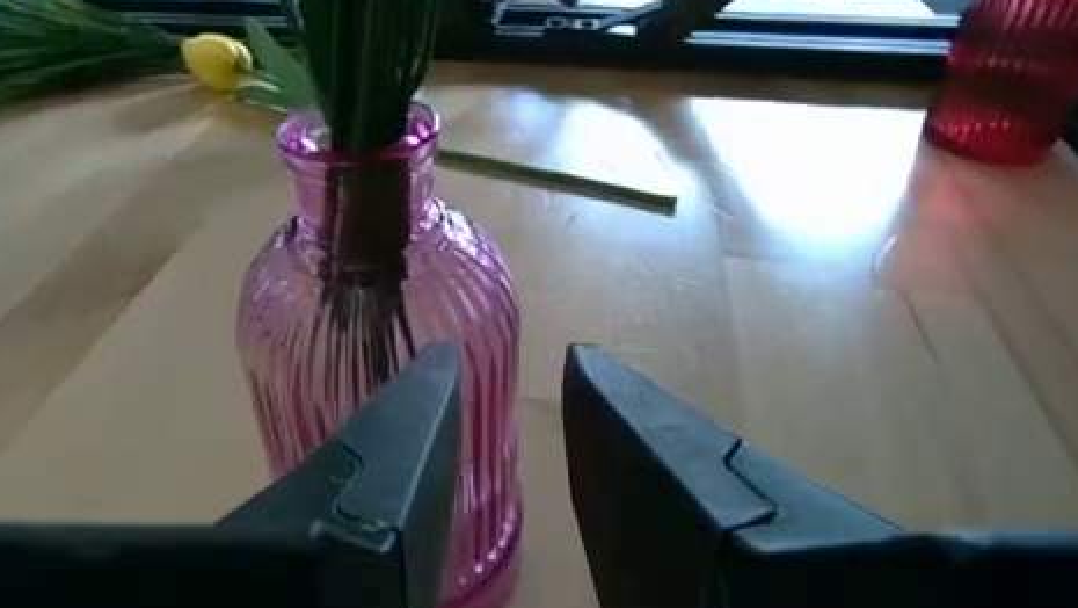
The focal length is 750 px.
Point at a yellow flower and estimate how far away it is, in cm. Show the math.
Position in the image: (216, 56)
Edge pixels: (184, 63), (251, 63)
Span in pixels = 251 - 184 = 67 px
Actual span ≈ 4.3 cm
Distance from the camera = focal length * actual span / span in pixels = 750 * 4.3 / 67 = 48.1 cm
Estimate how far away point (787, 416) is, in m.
0.242
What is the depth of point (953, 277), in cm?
29.9
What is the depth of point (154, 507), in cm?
22.2
